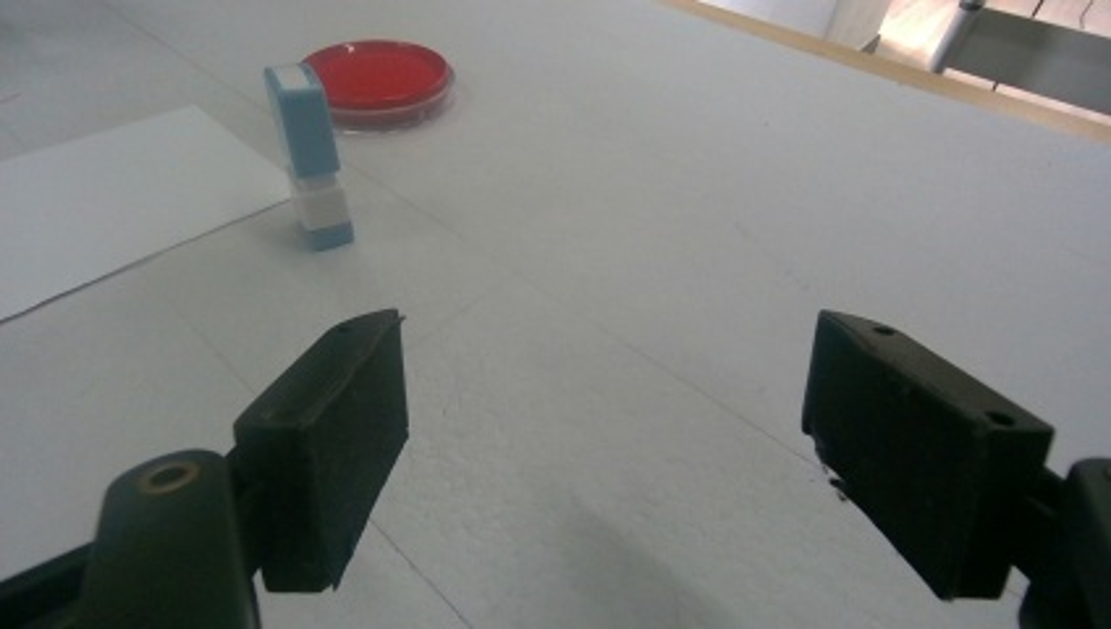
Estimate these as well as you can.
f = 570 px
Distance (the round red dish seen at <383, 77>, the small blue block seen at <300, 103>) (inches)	5.0
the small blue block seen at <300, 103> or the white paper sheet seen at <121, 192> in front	small blue block
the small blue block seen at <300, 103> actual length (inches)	1.3
